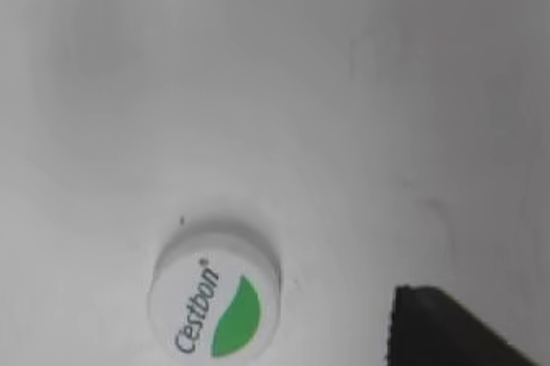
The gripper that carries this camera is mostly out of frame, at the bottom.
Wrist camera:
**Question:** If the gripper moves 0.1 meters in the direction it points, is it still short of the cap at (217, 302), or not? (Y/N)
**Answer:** N

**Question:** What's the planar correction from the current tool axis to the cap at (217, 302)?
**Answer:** 0.008 meters right, 0.029 meters down

